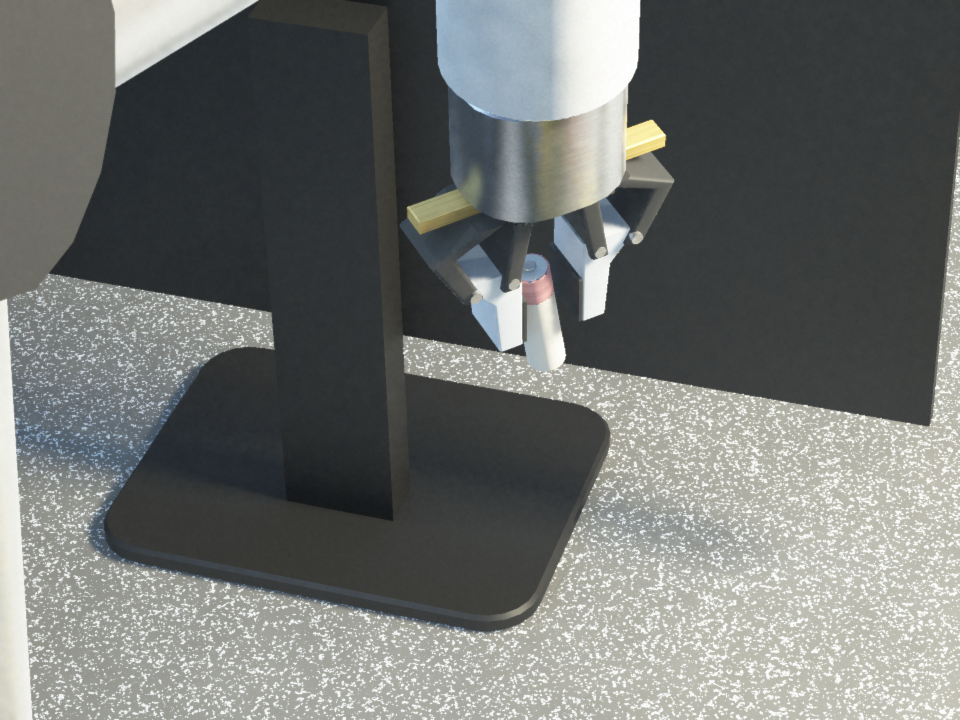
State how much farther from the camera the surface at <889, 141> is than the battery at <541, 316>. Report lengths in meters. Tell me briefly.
The range offset of the surface at <889, 141> beyond the battery at <541, 316> is 0.16 metres.
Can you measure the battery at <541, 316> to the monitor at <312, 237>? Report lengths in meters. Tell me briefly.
The monitor at <312, 237> lies at a distance from the battery at <541, 316> of about 0.27 metres.
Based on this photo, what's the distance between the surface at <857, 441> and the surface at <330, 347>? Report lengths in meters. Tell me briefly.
Straight-line distance, the surface at <857, 441> to the surface at <330, 347>: 0.29 metres.
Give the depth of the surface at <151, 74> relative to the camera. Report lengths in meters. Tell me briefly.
Relative to the camera, the surface at <151, 74> sits at a depth of 1.27 metres.
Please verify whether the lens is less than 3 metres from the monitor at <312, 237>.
yes
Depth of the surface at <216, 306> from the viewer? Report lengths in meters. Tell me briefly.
The z-distance from the camera to the surface at <216, 306> is 1.51 metres.
